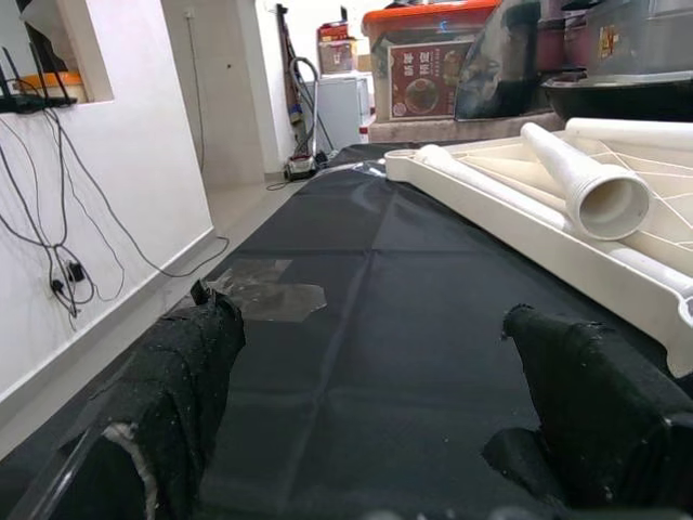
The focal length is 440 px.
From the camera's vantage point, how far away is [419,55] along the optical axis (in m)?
1.165

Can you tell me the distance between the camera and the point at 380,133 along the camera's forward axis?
123.6cm

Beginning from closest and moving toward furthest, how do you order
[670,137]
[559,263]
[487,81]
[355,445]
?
[355,445] → [559,263] → [670,137] → [487,81]

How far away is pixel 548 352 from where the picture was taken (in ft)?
0.290

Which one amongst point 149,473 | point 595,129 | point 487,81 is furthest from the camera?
point 487,81

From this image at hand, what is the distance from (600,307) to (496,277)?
75mm

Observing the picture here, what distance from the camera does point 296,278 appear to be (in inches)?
14.65

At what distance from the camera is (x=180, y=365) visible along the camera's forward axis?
0.072m

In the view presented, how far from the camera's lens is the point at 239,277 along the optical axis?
383 mm

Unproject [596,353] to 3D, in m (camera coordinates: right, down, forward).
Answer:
(0.042, 0.016, 0.075)

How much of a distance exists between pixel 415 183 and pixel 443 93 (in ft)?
2.284

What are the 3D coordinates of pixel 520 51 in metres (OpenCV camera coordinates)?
(0.442, -0.541, 1.141)

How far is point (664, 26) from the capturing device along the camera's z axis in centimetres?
74.2

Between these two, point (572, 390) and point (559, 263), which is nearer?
point (572, 390)

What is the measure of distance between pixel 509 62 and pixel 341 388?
115.4 centimetres

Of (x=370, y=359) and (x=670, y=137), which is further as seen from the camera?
(x=670, y=137)

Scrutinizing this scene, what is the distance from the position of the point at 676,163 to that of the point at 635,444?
20.97 inches

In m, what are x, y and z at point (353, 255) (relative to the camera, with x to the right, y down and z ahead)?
(0.003, -0.004, 0.410)

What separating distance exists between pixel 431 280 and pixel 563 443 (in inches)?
10.75

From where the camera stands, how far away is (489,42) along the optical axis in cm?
112.1

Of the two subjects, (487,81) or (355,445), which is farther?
(487,81)

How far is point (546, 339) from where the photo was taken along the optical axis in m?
0.089

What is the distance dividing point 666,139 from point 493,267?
0.341 m
